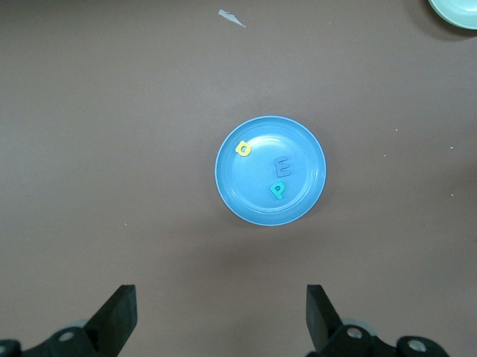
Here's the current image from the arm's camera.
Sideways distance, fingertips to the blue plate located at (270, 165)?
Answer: My estimate is 65 mm to the right.
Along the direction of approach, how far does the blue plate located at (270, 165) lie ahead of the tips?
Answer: About 373 mm, forward only.
